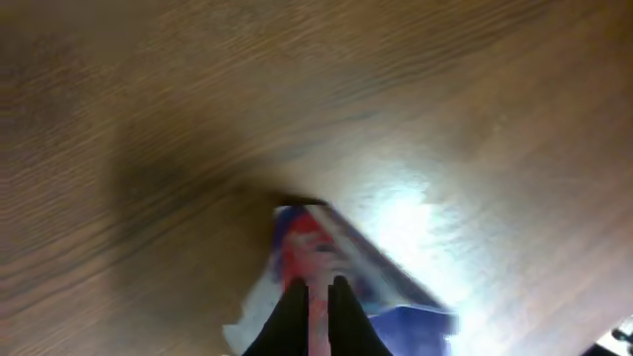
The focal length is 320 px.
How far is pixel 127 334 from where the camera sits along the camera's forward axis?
204 mm

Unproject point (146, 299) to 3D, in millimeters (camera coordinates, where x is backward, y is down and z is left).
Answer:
(-203, 78, 106)

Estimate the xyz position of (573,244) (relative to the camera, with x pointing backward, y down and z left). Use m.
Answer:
(-0.323, 0.069, -0.264)

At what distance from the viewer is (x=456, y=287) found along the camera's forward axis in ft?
0.933

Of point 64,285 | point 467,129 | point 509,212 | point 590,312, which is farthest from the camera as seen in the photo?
point 590,312

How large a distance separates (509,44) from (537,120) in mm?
72

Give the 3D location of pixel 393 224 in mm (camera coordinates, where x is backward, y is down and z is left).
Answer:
(-250, 37, -62)

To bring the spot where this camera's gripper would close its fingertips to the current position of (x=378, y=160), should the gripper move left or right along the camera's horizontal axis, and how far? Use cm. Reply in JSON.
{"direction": "right", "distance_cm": 4.8}

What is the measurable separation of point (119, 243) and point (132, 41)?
0.117 meters

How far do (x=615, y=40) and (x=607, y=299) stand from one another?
0.917 ft

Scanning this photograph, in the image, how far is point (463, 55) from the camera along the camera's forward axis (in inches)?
9.46

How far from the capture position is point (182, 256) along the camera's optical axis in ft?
0.673

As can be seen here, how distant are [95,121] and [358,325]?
181 millimetres

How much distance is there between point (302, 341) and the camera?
6.1 centimetres

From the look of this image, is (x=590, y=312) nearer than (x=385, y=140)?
No

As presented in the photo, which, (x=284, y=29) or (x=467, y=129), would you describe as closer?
(x=284, y=29)

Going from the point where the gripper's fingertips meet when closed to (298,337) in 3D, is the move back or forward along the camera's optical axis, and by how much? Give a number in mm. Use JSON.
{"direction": "back", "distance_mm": 33}

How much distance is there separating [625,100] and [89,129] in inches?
17.49

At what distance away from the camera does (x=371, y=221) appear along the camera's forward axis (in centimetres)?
24.4

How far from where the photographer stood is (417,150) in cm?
24.4

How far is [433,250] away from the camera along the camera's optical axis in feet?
0.878

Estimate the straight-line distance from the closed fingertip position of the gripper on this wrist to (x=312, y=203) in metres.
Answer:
0.132

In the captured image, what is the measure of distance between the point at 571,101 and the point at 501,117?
0.260ft

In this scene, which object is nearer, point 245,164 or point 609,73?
point 245,164

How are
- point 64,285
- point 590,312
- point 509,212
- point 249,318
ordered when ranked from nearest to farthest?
point 64,285 < point 249,318 < point 509,212 < point 590,312

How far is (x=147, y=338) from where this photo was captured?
0.209 m

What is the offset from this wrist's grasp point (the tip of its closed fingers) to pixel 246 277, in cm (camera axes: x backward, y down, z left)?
(-12.6, 3.5, 4.6)
